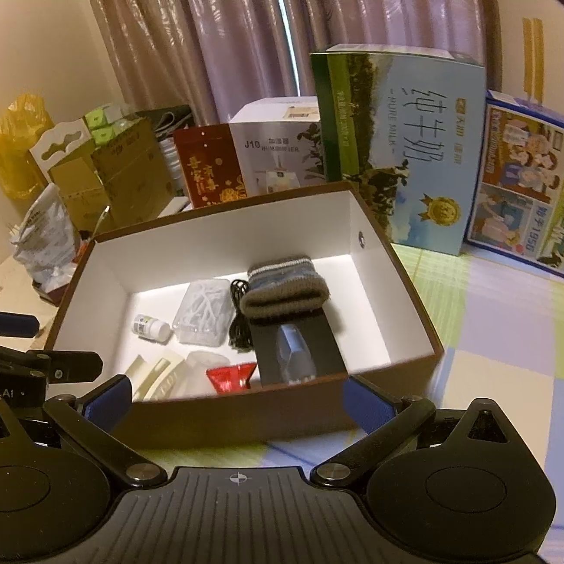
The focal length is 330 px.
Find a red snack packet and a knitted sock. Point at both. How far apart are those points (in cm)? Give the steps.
Red snack packet: pixel (227, 378), depth ≈ 30.9 cm
Knitted sock: pixel (287, 286), depth ≈ 32.3 cm
Difference across the image ≈ 10.7 cm
Depth difference = 32.3 - 30.9 = 1.4 cm
Straight-line distance = sqrt(difference across the image^2 + depth difference^2) = sqrt(10.7^2 + 1.4^2) = 10.8 cm
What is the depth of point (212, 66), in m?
1.179
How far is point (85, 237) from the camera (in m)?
1.120
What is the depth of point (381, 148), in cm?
33.6
